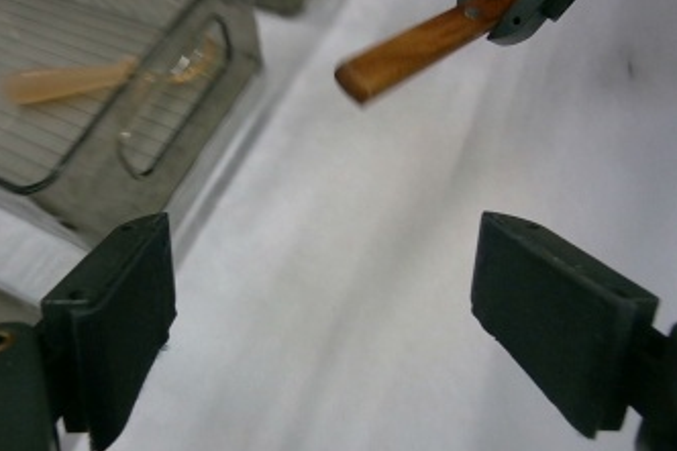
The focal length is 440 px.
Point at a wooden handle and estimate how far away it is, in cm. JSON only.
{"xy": [414, 49], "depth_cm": 15.6}
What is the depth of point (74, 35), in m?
0.298
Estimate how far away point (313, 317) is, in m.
0.199
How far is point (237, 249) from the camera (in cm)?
21.7
